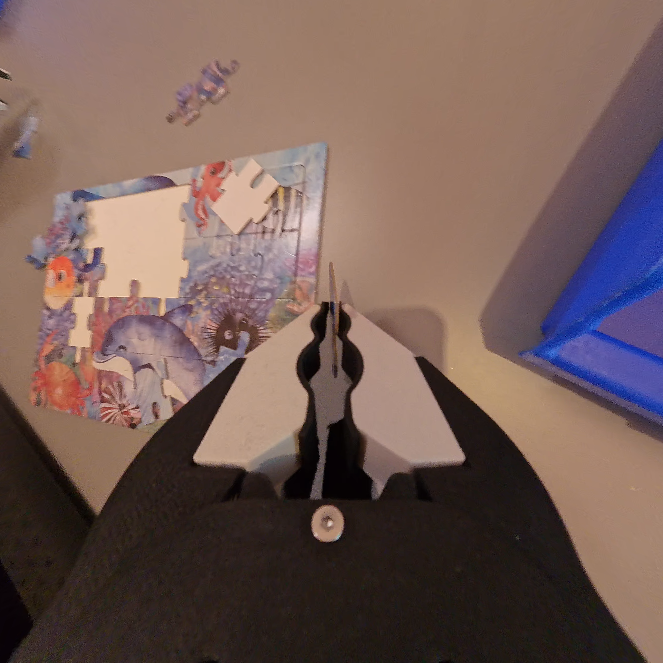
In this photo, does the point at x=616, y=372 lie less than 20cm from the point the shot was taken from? Yep
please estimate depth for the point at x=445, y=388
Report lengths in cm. It's about 8.3cm away.
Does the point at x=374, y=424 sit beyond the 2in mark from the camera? Yep
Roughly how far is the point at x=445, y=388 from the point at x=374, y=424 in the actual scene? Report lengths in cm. About 2.6cm apart.
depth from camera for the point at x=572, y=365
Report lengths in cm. Maybe 9.2cm.
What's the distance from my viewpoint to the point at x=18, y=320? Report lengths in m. The depth is 0.298m.
